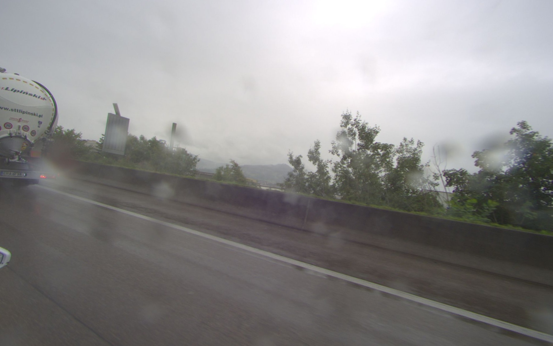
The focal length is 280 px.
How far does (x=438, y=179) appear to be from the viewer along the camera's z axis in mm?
12969

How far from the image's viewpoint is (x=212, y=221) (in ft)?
29.1

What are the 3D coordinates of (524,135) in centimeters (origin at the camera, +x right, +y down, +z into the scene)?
(1296, -231, 1492)

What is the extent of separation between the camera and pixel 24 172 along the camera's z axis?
8648mm

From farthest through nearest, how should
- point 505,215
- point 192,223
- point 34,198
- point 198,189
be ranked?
point 505,215 > point 198,189 > point 34,198 > point 192,223

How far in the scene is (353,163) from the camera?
16841mm

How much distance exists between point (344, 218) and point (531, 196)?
40.6 feet

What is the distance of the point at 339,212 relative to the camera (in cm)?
937

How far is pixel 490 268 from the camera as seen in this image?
707 centimetres

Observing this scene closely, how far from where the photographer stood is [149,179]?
14.8 m

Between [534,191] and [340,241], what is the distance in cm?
1510

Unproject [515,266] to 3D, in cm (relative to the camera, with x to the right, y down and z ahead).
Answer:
(579, 201, 691)

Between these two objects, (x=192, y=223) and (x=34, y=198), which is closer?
(x=192, y=223)

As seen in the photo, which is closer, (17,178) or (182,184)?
(17,178)

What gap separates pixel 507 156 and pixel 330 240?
41.9 ft

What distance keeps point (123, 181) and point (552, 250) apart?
692 inches

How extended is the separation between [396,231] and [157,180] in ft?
37.2

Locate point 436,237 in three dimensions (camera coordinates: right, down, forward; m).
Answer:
(4.42, 1.52, 7.91)

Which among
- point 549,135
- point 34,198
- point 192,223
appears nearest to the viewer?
point 192,223

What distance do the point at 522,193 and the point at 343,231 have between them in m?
14.7

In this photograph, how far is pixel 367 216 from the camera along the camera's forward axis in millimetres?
8884

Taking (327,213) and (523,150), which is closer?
(327,213)

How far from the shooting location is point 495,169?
14.3 m
